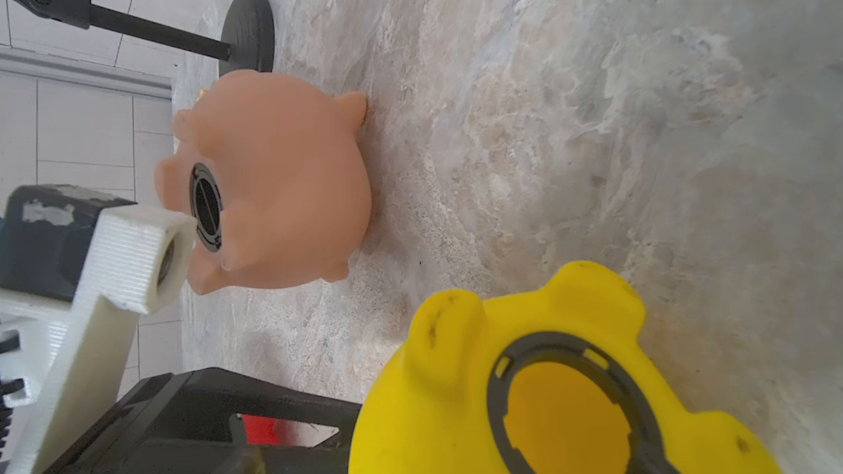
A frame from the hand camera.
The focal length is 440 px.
- From where the fingers are now, what move reaches the peach-pink piggy bank? Give all three directions. In cm, please. Number only. Use signs: + is left and up and forward.
= 8.8, 1.0, 13.6
